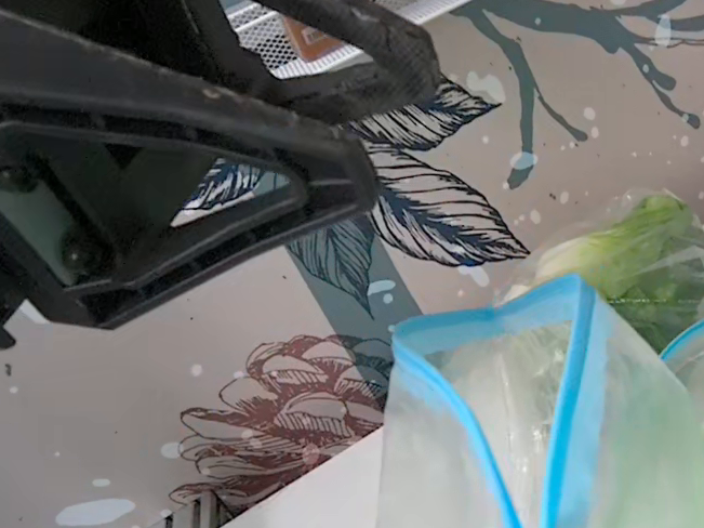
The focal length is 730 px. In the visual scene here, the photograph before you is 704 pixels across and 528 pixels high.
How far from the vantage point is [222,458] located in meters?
0.82

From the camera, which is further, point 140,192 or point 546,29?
point 546,29

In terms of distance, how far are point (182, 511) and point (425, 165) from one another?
41.5 centimetres

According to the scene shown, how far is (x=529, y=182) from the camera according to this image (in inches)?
30.50

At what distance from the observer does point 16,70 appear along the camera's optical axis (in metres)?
0.16

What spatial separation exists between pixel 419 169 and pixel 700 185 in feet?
1.12

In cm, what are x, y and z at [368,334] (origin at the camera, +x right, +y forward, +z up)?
(2.4, 80.3, -7.0)

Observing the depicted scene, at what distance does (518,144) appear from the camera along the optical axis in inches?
29.97

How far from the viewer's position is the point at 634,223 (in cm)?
63.7

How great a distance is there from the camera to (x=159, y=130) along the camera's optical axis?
0.524 feet

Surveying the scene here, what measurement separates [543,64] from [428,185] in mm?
166

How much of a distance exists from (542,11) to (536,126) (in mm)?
106

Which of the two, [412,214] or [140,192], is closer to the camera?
[140,192]

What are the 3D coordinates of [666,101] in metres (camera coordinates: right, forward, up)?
(0.350, 0.765, 0.174)

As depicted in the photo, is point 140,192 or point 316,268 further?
point 316,268

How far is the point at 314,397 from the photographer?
81.5cm

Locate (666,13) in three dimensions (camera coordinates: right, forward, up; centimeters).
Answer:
(33.5, 73.6, 25.4)

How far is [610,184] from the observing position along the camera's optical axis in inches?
30.97

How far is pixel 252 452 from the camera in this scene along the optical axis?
82.3cm

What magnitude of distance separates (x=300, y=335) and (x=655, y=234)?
37.9cm
